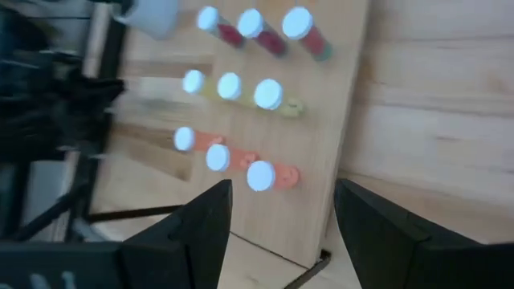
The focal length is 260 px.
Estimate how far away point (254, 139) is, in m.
0.31
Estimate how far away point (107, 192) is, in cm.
59.5
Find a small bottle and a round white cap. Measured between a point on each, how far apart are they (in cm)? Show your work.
Small bottle: pixel (254, 28), depth ≈ 25.0 cm
Round white cap: pixel (268, 93), depth ≈ 23.0 cm
Offset across the image ≈ 6.8 cm
Depth offset = 25.0 - 23.0 = 2.0 cm
Straight-line distance = √(offset across the image² + depth offset²) = √(6.8² + 2.0²) = 7.1 cm
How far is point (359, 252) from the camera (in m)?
0.08
